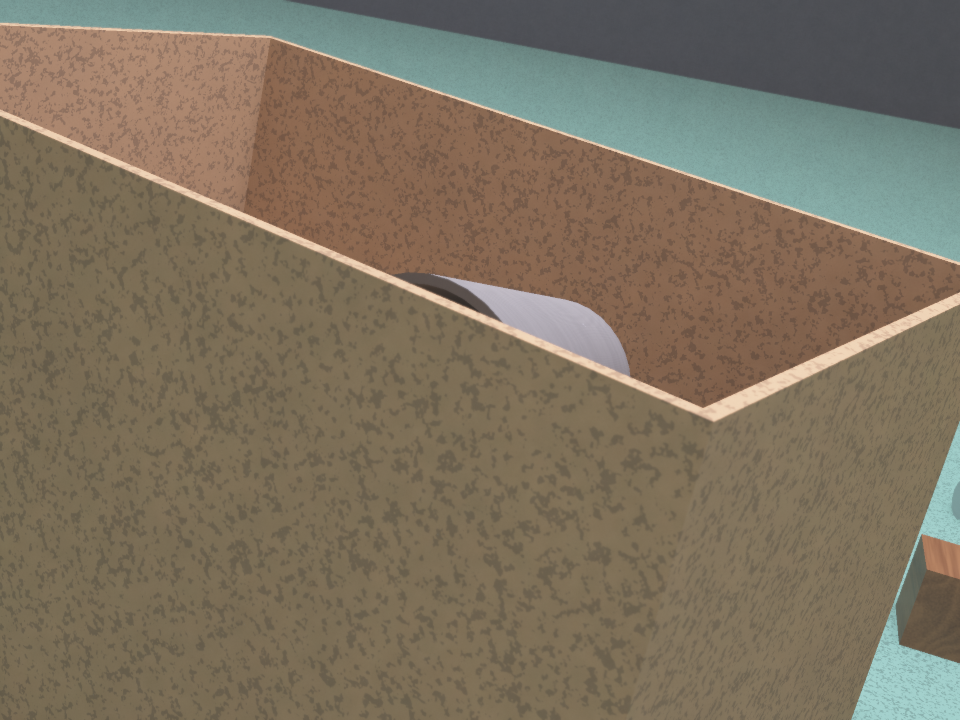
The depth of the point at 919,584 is 668 millimetres.
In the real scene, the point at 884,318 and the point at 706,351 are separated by 77 millimetres, point to point.
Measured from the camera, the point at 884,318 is 513 millimetres away.
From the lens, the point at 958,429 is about 1028 millimetres away.
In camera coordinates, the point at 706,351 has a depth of 558 millimetres.
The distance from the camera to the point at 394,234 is 642 millimetres.
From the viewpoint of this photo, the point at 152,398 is 378 millimetres away.
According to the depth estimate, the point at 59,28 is 562 millimetres from the camera.
